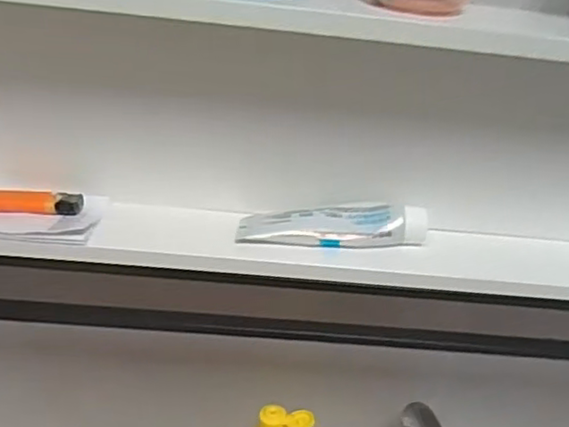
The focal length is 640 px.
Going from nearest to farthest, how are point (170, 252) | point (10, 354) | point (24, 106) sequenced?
point (170, 252) → point (24, 106) → point (10, 354)

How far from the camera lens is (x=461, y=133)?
0.716 m

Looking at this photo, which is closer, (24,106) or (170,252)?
(170,252)

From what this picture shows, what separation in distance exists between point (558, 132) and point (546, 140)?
0.62 inches

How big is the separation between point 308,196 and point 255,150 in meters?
0.084

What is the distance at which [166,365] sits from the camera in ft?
2.884

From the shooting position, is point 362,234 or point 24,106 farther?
point 24,106

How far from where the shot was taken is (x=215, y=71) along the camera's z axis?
0.739 metres

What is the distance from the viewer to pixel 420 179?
2.476 ft

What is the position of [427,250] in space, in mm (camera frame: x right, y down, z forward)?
(129, 35, 562)

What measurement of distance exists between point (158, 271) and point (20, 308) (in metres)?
0.152

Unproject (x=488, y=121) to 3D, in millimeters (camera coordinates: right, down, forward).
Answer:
(221, -96, 691)

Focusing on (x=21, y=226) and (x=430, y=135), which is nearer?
(x=21, y=226)

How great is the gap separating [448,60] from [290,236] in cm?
28.7

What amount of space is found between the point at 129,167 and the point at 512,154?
0.415 meters

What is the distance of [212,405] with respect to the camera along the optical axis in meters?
0.876

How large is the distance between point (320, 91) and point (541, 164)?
0.259 meters

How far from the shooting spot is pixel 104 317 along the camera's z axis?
0.635 metres

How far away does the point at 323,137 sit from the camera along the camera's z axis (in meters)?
0.771

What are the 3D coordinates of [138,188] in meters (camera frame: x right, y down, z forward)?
(-0.157, -0.022, 0.727)

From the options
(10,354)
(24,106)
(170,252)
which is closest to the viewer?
(170,252)

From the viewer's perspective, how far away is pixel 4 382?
0.816 meters

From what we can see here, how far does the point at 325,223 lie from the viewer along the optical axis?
21.88 inches
